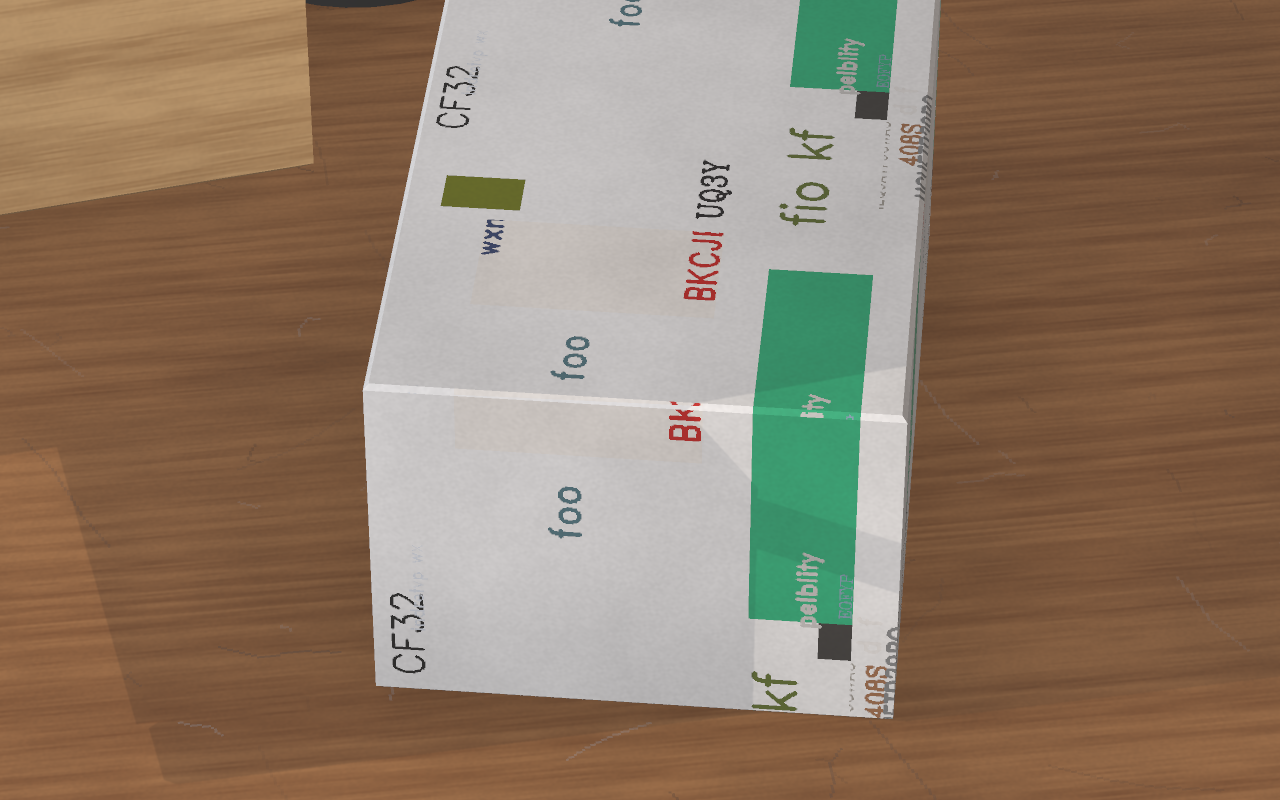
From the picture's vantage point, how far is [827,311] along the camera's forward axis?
74.8 centimetres

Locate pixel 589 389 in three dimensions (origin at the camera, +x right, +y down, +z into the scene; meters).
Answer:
(-0.008, -0.002, 0.734)

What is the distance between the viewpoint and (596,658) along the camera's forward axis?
766mm

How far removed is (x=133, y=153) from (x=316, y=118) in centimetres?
18.4

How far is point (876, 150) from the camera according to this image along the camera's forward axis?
2.558 feet

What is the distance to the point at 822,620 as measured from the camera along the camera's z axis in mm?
756

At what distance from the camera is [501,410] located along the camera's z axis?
735 millimetres

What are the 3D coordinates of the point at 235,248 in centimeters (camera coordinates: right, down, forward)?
(-7.1, -2.7, 86.1)

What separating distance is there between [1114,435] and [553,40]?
0.116m

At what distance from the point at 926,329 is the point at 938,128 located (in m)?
0.058

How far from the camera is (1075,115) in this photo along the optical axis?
2.926 ft

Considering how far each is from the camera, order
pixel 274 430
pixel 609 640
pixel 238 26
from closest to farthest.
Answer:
1. pixel 238 26
2. pixel 609 640
3. pixel 274 430

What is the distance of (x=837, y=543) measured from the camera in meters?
0.746

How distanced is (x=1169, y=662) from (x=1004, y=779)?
0.039 metres

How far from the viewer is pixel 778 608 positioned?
29.74 inches

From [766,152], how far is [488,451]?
75 millimetres

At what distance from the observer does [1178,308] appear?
0.849 metres

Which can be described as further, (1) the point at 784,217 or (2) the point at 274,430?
(2) the point at 274,430

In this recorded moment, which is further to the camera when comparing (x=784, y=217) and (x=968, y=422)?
(x=968, y=422)

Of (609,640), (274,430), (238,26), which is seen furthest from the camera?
(274,430)

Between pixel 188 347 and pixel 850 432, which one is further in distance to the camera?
pixel 188 347

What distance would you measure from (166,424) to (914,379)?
0.131m

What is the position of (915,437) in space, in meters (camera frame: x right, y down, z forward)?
(0.046, 0.006, 0.822)
